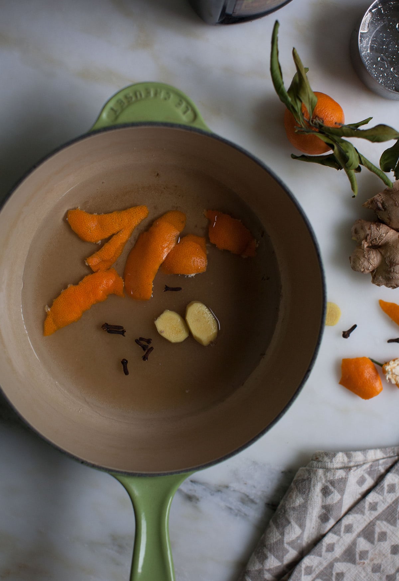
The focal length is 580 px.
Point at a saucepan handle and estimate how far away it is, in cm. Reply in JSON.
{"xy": [150, 107], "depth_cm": 40.5}
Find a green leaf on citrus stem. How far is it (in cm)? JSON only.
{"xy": [278, 71], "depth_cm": 40.3}
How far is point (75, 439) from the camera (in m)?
0.446
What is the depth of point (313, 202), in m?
0.475
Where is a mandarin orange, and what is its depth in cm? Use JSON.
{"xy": [320, 114], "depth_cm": 43.4}
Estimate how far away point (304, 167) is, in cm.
47.3
